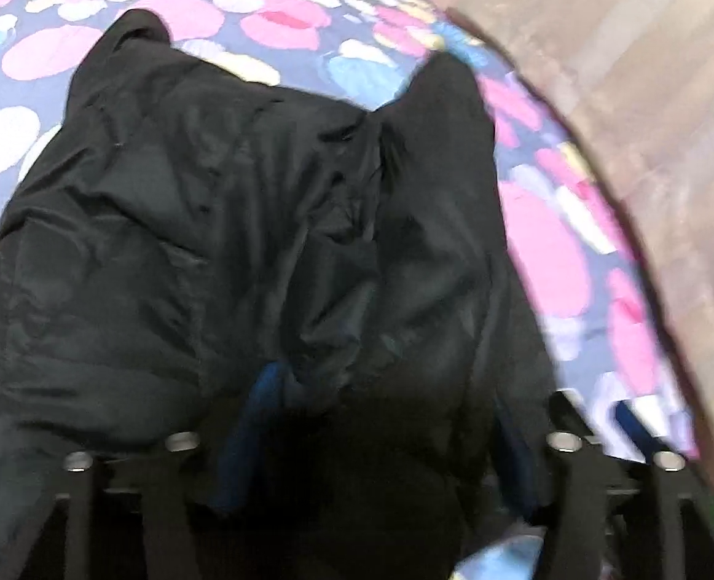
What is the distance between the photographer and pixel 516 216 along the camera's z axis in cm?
37.6

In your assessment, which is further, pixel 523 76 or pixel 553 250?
pixel 523 76

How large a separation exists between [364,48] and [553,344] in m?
0.464

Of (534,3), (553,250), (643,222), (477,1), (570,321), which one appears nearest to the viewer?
(570,321)

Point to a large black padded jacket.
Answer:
[228,258]

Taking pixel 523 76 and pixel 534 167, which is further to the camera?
pixel 523 76

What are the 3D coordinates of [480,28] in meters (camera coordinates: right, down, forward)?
(0.293, -0.633, 0.723)

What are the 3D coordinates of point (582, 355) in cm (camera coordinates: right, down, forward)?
(21.6, 6.5, 31.5)

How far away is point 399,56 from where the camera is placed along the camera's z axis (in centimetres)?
50.2

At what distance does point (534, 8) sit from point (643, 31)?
277 millimetres

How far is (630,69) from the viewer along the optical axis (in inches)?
17.04

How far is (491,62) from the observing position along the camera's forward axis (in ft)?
2.190

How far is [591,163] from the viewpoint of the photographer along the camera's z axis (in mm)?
560

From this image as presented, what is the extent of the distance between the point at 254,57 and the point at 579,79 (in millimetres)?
570

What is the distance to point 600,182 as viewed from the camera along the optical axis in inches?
21.33

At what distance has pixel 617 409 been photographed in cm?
20.7

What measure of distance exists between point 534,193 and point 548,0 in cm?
53.1

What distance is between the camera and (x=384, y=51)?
1.614 ft
